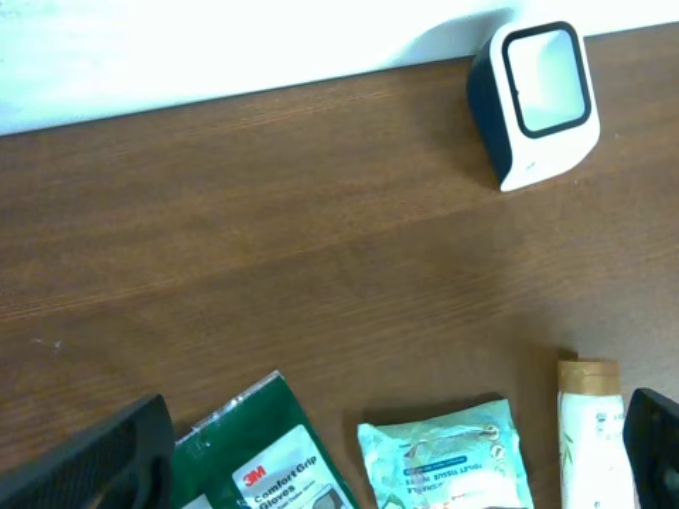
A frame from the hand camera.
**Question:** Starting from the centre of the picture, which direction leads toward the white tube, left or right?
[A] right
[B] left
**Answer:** A

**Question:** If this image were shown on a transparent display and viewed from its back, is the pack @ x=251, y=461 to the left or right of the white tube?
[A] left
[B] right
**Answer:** B

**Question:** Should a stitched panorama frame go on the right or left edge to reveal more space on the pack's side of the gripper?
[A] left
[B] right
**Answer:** A

